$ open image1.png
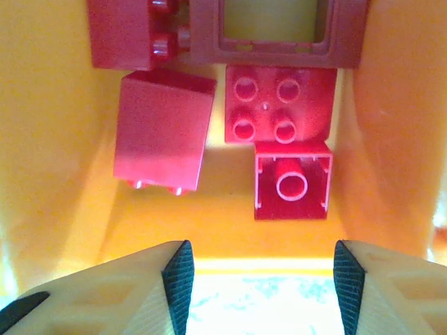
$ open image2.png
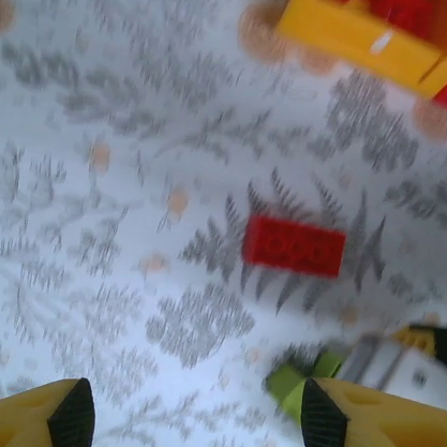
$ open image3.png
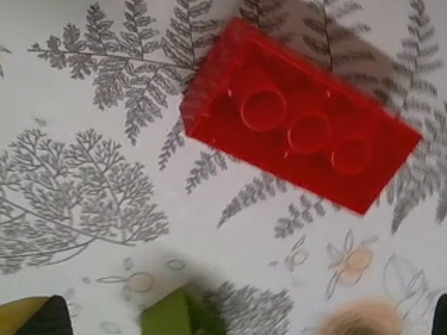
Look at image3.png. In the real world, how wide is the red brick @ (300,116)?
33 mm.
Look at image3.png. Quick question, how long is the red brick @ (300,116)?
66 mm.
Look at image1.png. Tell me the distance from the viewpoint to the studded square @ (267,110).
123 mm.
